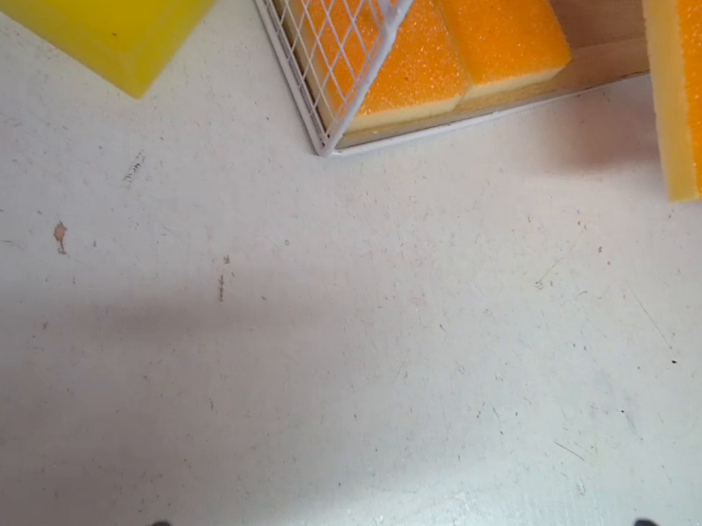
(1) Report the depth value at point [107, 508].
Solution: 16.0 centimetres
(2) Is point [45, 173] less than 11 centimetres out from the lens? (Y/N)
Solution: N
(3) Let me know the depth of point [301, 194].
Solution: 21.1 centimetres
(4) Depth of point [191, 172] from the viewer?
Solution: 19.9 centimetres
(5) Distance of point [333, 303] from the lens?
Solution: 20.3 centimetres
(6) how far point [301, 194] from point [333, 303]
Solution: 4.8 centimetres
